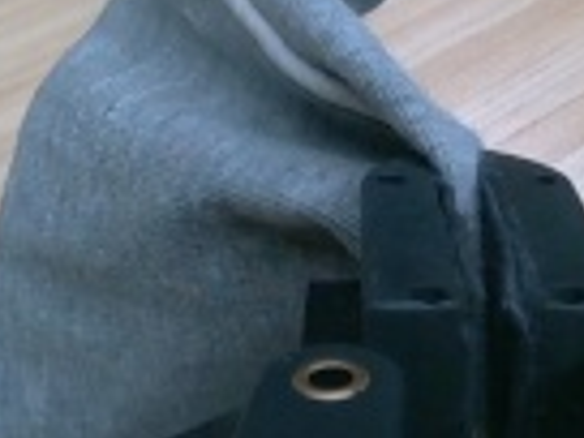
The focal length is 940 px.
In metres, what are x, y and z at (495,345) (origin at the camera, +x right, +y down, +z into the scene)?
(0.020, 0.013, 0.092)

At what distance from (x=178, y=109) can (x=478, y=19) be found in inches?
5.96

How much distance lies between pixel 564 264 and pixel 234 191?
0.193 ft

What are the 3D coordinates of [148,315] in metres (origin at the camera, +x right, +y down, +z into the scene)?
(-0.022, 0.015, 0.149)

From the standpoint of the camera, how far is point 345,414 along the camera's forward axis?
0.068 m

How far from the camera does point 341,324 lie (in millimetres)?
89

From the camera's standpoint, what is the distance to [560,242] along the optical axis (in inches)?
3.53

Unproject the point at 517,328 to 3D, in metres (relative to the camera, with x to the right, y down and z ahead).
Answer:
(0.021, 0.010, 0.084)

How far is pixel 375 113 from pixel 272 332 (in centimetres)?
3.8

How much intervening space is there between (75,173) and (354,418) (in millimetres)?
93

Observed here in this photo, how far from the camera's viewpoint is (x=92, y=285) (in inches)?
5.97

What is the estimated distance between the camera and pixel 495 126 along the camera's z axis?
25.1cm

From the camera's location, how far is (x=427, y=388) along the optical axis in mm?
80

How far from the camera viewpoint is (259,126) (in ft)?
0.465

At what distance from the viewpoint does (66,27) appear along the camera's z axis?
10.24 inches

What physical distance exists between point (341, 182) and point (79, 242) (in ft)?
0.155

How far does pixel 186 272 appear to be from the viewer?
0.143 metres
